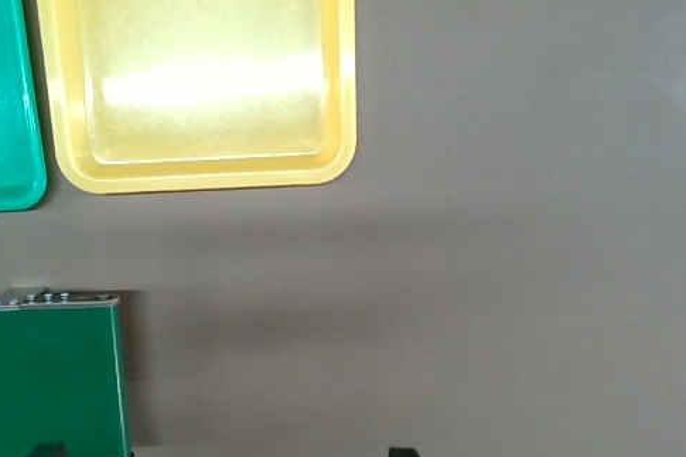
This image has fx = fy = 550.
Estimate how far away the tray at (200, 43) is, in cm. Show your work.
True size ≈ 26.7 cm
Edges: (44, 55), (354, 55)
Size in pixels = 354 − 44 = 310 px
Depth = focal length × true size ÷ size in pixels = 550 × 26.7 ÷ 310 = 47.4 cm
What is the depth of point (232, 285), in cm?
53.3
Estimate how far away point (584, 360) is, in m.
0.554
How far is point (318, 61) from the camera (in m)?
0.492
